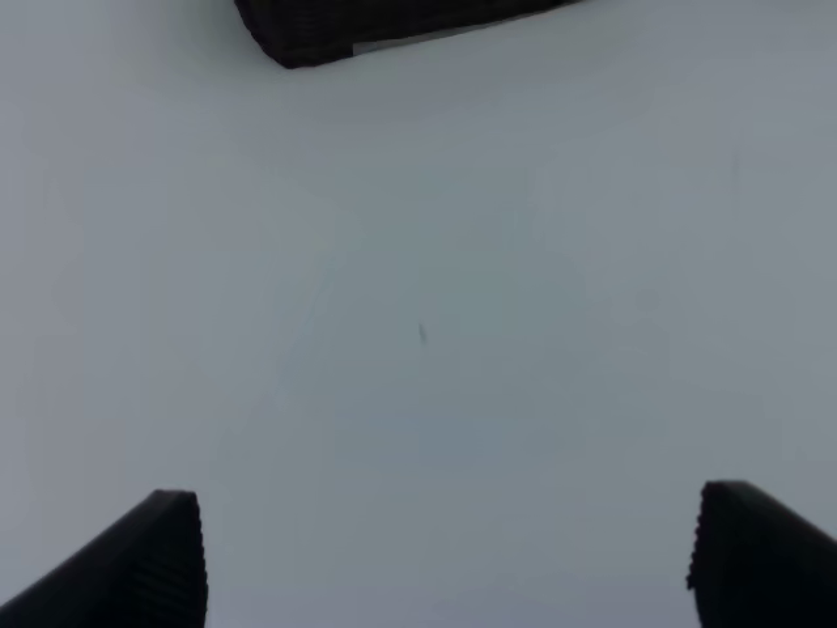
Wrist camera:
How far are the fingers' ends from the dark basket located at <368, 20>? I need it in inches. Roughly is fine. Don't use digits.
sixteen inches
